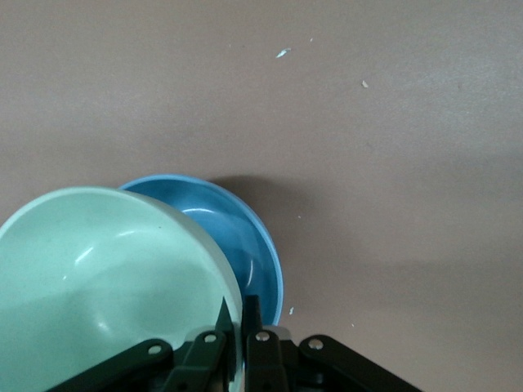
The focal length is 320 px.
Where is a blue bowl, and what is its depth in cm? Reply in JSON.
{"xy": [237, 238], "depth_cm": 22.3}
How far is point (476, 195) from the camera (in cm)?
20.1
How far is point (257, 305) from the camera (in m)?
0.15
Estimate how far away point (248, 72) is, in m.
0.21
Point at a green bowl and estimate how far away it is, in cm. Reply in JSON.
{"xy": [106, 285], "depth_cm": 18.2}
